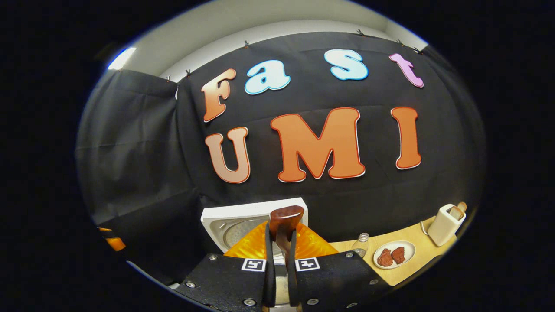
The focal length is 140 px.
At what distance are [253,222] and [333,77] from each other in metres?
0.667

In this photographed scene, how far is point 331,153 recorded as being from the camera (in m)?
0.517

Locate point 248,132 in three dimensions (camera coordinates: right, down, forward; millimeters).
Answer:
(-137, -140, 619)

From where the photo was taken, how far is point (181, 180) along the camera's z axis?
0.738 m

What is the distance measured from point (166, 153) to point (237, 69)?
731 millimetres

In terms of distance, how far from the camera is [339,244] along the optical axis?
0.506 metres

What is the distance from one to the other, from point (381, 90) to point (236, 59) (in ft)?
2.693

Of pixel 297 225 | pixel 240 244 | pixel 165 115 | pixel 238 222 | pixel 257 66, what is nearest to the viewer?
pixel 240 244

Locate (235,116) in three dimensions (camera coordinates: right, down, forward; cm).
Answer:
(-21.1, -24.0, 64.0)

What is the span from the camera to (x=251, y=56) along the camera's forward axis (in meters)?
0.580

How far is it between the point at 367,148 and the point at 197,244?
3.865 feet

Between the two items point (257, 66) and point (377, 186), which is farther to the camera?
point (257, 66)

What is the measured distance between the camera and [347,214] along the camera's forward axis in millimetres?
522

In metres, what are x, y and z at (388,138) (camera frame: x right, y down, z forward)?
(0.460, -0.096, 0.435)

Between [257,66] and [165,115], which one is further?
[165,115]

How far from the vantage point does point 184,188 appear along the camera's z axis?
74.3 cm

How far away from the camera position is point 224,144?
68.7 centimetres

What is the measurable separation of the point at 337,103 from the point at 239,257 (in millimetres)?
598

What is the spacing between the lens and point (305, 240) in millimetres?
95

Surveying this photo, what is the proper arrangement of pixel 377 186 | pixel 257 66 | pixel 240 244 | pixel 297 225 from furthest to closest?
pixel 257 66 > pixel 377 186 > pixel 297 225 > pixel 240 244

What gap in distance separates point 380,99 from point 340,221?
2.135ft

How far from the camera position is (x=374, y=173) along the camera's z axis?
471 millimetres
